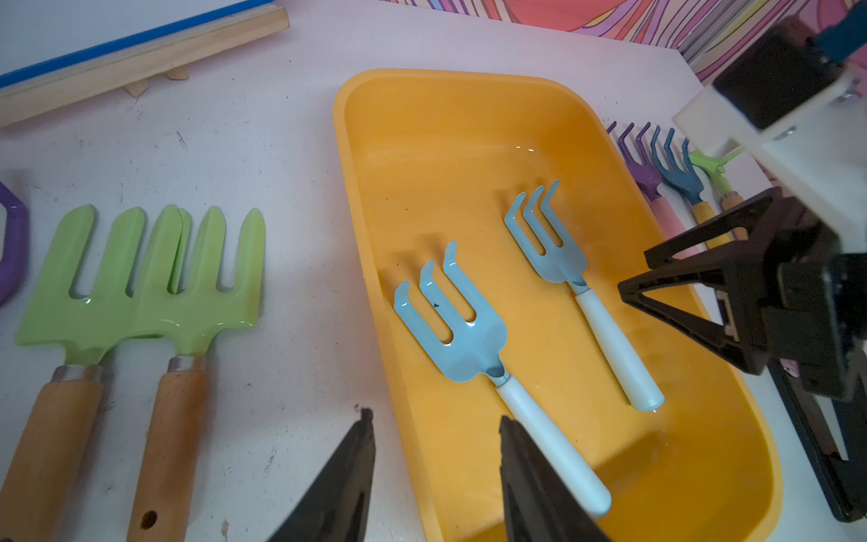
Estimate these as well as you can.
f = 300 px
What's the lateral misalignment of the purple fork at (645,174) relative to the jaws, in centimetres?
Best guess: 28 centimetres right.
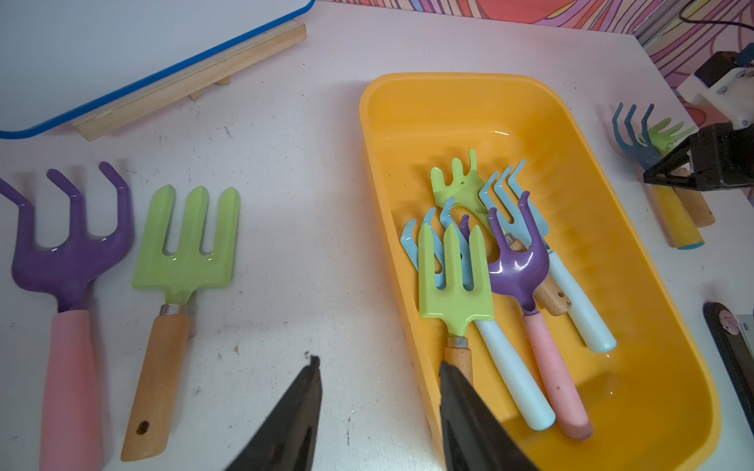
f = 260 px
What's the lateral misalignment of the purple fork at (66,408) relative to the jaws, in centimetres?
Best guess: 19 centimetres left.
